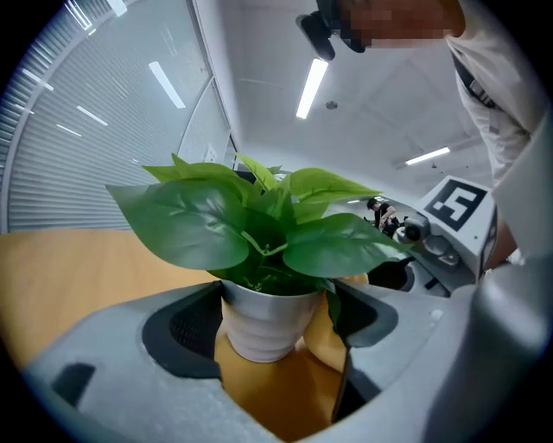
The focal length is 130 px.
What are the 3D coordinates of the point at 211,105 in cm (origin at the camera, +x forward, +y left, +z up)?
(122.2, 81.9, 141.3)

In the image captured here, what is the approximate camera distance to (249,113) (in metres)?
2.821

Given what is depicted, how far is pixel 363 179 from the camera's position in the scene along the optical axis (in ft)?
11.306

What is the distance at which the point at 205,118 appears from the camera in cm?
120.3

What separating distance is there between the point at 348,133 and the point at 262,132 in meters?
2.472

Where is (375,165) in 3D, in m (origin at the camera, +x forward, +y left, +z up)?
(3.422, -3.143, 1.706)

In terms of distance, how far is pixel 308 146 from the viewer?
3221 mm

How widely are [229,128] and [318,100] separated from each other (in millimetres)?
2094

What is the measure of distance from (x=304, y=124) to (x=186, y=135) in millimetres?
3173

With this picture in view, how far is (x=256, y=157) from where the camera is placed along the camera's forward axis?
3161 mm

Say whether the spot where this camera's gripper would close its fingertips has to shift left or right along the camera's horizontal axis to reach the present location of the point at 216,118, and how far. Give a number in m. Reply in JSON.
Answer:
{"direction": "left", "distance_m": 0.853}

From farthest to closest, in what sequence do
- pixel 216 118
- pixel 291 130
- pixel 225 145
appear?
pixel 291 130, pixel 225 145, pixel 216 118

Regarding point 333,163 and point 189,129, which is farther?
point 333,163

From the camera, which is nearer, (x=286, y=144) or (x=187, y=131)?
(x=187, y=131)

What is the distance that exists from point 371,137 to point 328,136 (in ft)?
4.396

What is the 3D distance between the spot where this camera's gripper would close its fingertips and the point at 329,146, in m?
4.047

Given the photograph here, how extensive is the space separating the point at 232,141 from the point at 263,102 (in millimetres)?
1269

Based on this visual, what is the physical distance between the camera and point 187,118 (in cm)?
90.3

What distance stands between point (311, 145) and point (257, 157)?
1.490 meters

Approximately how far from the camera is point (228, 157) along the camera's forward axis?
2.541m

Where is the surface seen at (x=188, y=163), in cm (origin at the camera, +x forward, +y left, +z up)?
(116.7, 93.3, 59.3)

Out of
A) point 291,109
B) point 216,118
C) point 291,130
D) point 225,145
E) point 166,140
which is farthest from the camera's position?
point 291,130

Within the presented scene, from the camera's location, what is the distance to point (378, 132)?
2.738 meters

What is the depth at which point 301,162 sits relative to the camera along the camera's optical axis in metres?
3.267

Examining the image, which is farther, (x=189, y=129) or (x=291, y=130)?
(x=291, y=130)

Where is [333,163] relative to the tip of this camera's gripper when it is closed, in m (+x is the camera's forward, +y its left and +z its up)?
(3.224, -1.588, 1.600)
